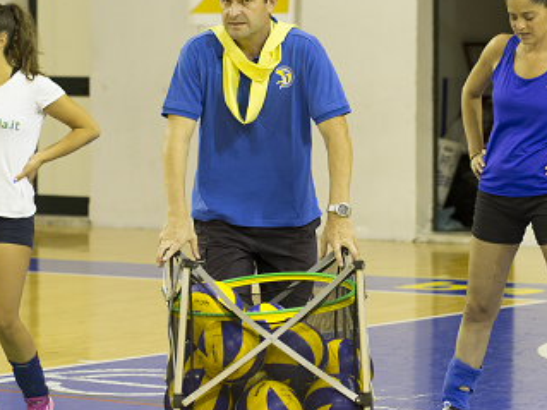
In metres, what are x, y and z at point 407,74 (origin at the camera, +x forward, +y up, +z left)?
(32.23, 1.56, -1.60)

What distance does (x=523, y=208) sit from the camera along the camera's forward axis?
11213 millimetres

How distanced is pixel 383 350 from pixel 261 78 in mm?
7732

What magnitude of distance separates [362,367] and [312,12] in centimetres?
2466

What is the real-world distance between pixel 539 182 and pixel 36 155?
2.27 meters

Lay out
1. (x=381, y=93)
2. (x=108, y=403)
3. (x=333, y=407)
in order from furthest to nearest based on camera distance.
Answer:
1. (x=381, y=93)
2. (x=108, y=403)
3. (x=333, y=407)

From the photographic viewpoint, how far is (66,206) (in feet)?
122

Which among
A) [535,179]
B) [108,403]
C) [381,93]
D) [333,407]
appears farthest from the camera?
[381,93]

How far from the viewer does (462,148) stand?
33.9 m

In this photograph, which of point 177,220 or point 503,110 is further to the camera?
point 503,110

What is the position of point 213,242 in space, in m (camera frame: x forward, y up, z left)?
(9.62, -0.14, 0.21)

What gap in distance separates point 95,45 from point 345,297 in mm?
27108

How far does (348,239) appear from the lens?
903 centimetres

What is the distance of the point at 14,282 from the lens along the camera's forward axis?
1134cm

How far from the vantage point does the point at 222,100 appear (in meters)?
9.51

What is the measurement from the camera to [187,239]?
29.3ft

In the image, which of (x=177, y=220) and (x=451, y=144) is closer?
(x=177, y=220)

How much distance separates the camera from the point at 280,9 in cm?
3296

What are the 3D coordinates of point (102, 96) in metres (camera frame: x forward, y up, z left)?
(35.66, 1.44, 2.28)

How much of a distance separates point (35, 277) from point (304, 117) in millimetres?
15724

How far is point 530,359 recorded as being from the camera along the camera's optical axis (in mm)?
16237

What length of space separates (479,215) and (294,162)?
2160mm

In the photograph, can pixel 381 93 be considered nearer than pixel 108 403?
No
